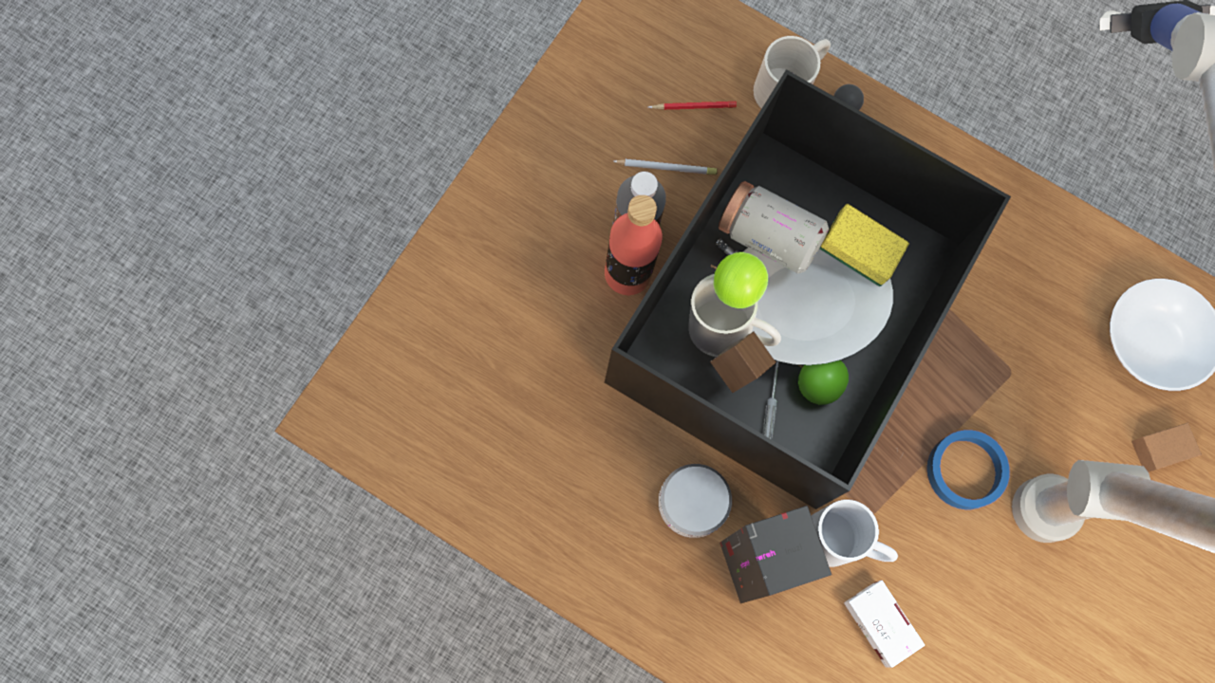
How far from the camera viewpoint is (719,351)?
1461 mm

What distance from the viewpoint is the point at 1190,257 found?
2.54 m

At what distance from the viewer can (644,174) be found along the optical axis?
1433mm

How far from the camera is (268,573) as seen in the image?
7.497 ft

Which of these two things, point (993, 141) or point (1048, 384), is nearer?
point (1048, 384)

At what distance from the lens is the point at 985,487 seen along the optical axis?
4.948ft

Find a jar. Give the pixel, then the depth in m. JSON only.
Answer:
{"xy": [773, 227], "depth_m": 1.449}

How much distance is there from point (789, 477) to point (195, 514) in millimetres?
1332

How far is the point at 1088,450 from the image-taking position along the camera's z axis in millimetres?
1527

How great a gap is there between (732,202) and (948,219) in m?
0.29

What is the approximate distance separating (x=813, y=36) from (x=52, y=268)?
1.62 m

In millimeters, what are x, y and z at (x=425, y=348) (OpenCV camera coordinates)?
(-224, 9, 1516)

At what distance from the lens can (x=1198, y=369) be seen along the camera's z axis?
1.54 meters

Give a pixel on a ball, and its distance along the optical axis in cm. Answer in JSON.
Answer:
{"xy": [850, 95], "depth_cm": 158.8}

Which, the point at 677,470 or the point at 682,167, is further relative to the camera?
the point at 682,167

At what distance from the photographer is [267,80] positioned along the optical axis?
253.2 centimetres

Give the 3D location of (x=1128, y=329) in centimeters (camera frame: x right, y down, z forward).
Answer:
(66.2, -1.5, 156.4)

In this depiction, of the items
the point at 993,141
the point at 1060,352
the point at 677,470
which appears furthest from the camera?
the point at 993,141

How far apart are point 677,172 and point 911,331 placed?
1.182ft
